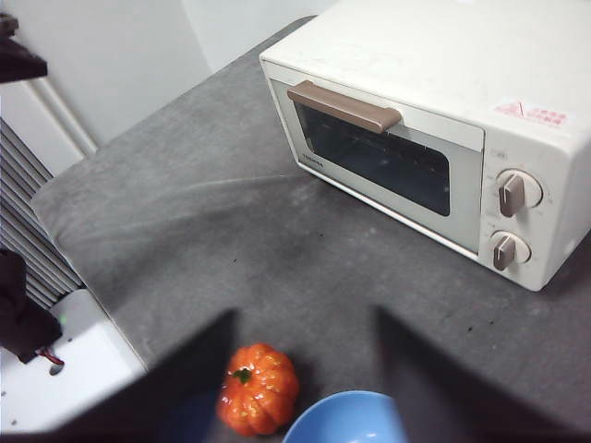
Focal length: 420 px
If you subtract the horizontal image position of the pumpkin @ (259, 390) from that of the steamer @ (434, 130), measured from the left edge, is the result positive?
yes
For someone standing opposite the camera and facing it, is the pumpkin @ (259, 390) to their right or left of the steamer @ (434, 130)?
right
